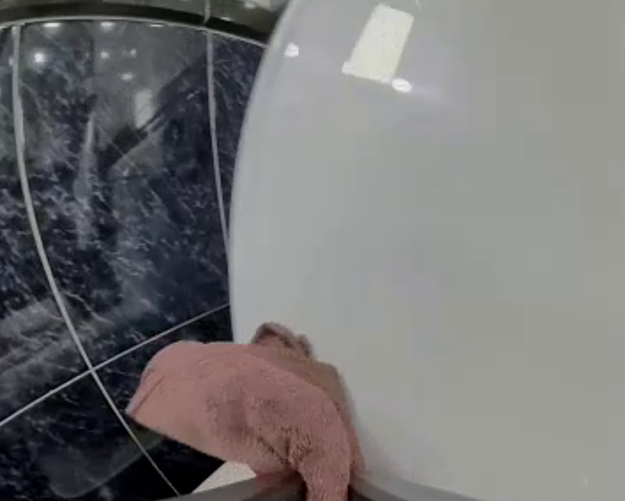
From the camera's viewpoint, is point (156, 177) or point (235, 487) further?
point (156, 177)

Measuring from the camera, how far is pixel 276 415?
85mm

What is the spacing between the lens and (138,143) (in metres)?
0.290

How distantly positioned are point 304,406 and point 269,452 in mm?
23

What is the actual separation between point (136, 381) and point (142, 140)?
300mm

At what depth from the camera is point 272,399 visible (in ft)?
0.291

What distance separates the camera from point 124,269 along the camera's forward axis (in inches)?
11.30

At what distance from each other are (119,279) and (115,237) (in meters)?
0.049

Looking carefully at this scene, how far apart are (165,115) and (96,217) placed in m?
0.144

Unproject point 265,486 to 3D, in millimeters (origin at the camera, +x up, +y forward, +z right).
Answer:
(-78, 66, -18)

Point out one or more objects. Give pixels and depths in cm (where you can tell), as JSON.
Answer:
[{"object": "glossy lid", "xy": [574, 231]}, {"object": "cloth", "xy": [276, 426], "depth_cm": 8.4}]

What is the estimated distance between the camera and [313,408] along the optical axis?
0.087 m

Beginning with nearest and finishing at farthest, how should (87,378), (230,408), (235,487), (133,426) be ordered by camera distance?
1. (235,487)
2. (230,408)
3. (87,378)
4. (133,426)

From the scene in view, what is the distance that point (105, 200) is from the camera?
0.267 m

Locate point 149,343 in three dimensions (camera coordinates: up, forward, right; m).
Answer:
(-0.109, 0.309, -0.218)

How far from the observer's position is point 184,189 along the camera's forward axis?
340 mm

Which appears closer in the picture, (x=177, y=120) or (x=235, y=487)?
(x=235, y=487)

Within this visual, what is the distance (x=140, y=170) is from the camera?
295mm
